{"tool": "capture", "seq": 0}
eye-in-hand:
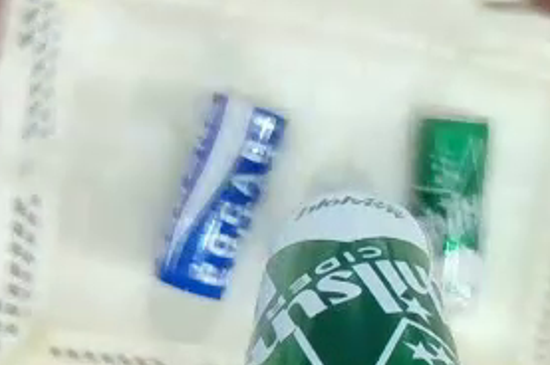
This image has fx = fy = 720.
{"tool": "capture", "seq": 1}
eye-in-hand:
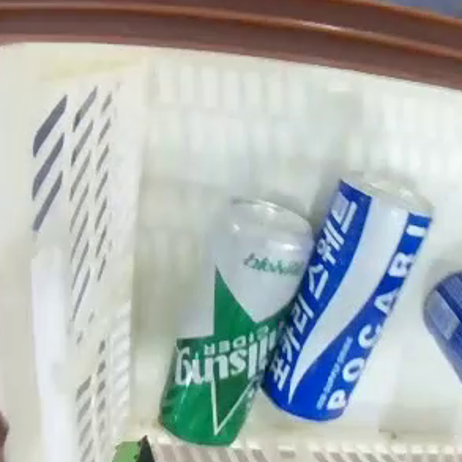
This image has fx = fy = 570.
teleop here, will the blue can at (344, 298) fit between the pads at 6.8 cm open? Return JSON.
{"answer": true}

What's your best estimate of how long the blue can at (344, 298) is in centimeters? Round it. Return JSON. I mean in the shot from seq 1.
{"answer_cm": 13}

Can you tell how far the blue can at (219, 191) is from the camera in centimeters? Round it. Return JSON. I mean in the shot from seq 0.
{"answer_cm": 44}

